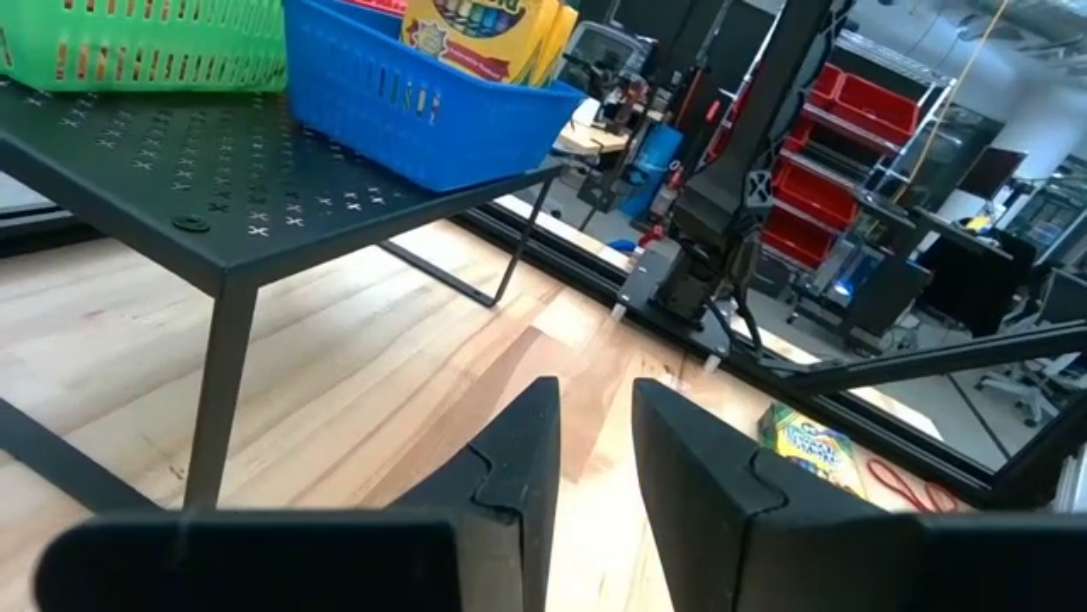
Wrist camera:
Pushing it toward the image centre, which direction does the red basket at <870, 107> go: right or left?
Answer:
left
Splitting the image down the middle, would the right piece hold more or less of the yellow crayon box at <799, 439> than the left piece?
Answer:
more
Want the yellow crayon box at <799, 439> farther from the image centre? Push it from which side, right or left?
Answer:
left
